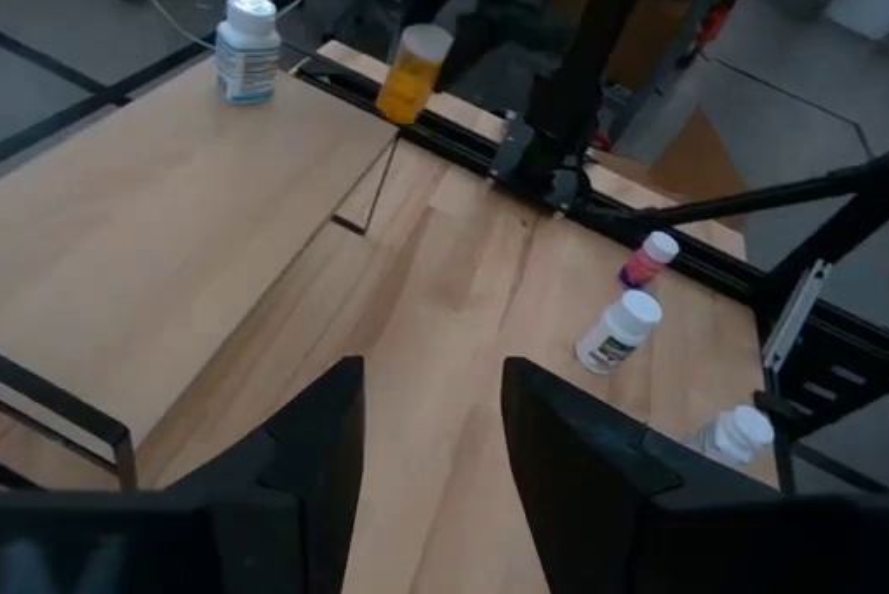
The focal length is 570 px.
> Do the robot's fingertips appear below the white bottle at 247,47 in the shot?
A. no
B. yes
B.
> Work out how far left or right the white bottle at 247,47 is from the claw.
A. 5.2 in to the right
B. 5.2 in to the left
B.
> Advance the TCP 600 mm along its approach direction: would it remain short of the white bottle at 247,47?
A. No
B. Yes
A.
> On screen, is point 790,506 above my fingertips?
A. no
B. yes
A.
